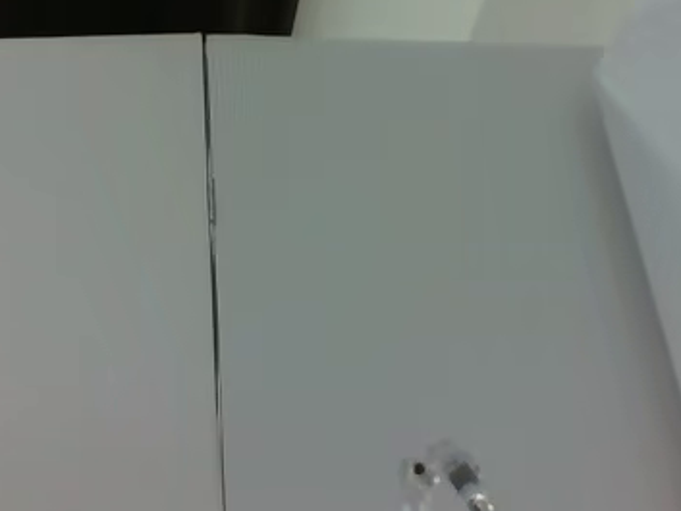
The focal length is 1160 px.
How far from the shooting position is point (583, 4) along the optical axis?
1.25m

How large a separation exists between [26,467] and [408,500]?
0.883 ft

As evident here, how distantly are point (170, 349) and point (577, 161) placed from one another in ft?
1.28

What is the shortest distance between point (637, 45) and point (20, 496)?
0.59 m

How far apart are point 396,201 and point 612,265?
184 mm

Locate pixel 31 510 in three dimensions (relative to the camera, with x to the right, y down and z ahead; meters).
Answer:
(-0.211, 0.174, 0.810)

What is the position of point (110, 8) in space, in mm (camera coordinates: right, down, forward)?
(-619, -667, 3136)

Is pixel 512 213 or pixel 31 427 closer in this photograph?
pixel 31 427

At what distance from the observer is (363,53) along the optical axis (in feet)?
3.43

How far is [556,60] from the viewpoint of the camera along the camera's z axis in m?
1.06

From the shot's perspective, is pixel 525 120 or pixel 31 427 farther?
pixel 525 120

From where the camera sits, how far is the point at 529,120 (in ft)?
3.37

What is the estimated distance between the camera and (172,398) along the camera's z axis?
2.827ft

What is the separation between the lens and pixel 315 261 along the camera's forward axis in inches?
36.72

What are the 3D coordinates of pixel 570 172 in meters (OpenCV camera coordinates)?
(0.198, -0.072, 1.004)

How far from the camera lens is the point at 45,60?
3.271 feet

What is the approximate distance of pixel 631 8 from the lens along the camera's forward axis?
3.169 feet

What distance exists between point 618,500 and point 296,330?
26.7cm

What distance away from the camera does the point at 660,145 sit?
920 mm

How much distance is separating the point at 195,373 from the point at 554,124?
0.39 meters
